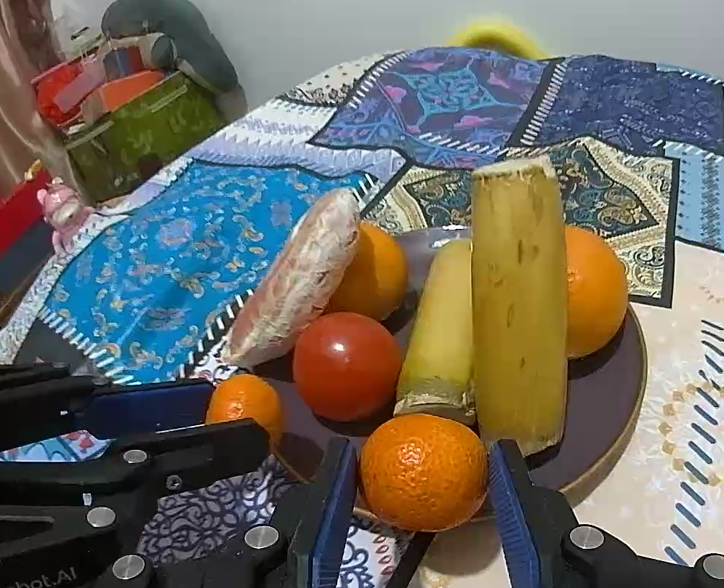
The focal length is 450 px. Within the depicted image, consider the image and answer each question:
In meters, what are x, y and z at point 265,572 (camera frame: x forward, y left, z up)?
(0.068, 0.019, -0.049)

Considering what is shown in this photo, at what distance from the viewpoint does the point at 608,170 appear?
12.62 inches

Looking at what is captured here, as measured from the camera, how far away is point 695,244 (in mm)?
245

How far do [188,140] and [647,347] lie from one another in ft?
5.201

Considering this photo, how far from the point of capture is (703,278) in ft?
0.712

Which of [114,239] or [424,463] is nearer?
[424,463]

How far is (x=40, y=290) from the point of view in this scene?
359 millimetres

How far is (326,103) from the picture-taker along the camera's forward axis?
495mm

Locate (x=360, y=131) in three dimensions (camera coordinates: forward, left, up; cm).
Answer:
(44.3, 0.4, 16.8)

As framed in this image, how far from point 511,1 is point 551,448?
1.241 meters

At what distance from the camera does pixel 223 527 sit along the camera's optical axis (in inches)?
7.20

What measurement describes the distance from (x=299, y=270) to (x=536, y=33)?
1.202 m

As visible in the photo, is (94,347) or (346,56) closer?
(94,347)

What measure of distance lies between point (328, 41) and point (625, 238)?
1.306 meters

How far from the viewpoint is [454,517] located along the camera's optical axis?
105mm

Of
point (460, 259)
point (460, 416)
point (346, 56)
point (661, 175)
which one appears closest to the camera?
point (460, 416)

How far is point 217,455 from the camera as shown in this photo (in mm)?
125

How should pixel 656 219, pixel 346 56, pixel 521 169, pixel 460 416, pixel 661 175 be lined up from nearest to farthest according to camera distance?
pixel 521 169
pixel 460 416
pixel 656 219
pixel 661 175
pixel 346 56

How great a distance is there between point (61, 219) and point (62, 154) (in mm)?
830

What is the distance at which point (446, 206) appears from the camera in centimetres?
34.1

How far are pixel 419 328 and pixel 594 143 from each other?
0.860ft

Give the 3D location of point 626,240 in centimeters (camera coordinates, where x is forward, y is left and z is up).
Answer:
(26.5, -17.6, 4.0)

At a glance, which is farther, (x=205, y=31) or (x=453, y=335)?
(x=205, y=31)
